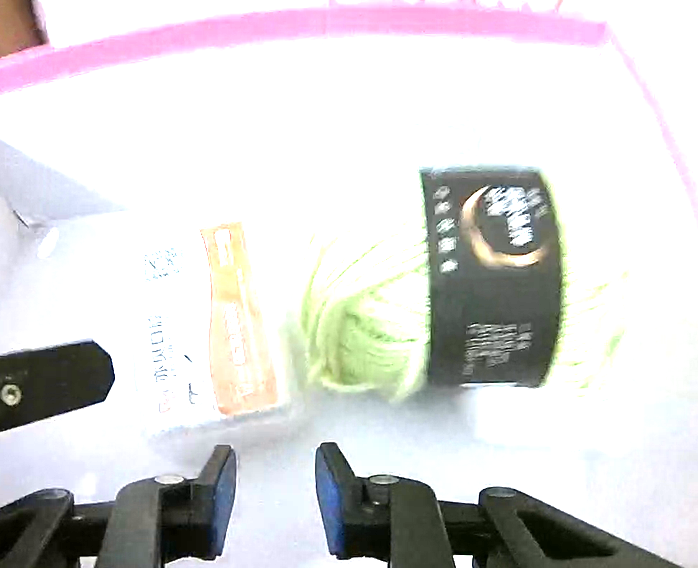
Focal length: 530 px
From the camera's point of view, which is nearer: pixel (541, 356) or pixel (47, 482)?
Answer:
Pixel (541, 356).
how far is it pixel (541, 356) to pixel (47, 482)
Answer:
roughly 20.3 cm
